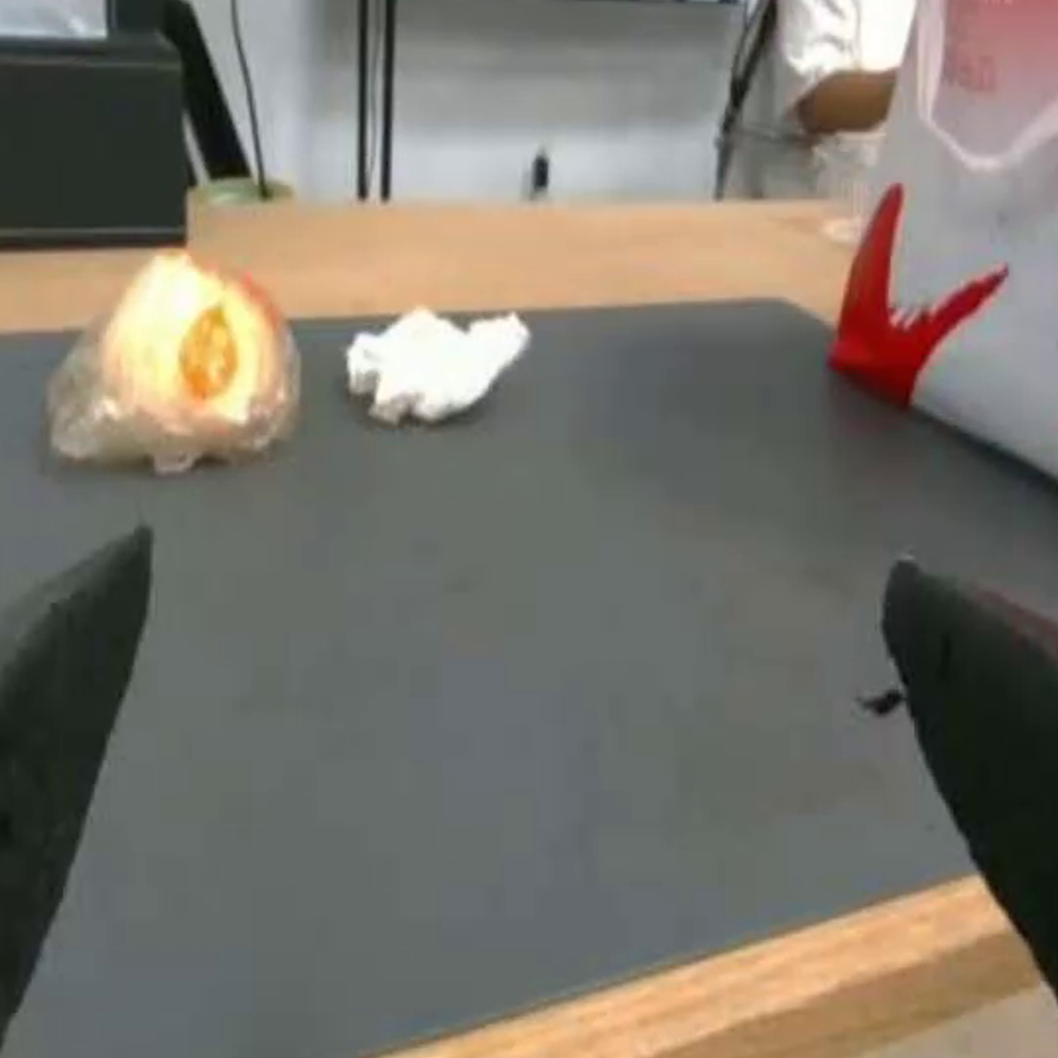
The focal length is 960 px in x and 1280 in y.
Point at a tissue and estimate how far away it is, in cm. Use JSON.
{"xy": [424, 367], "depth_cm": 43.8}
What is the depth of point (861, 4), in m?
2.041
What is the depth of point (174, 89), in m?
0.615
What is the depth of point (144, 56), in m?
0.606
